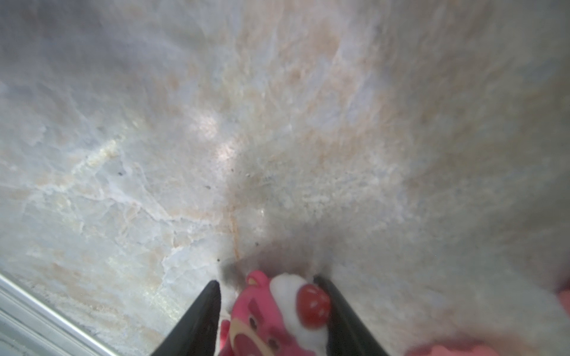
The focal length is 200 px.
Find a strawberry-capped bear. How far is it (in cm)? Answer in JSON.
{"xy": [282, 308], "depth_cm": 7.5}
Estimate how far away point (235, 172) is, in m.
0.075
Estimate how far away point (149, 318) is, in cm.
12.6
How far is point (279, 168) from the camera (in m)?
0.072
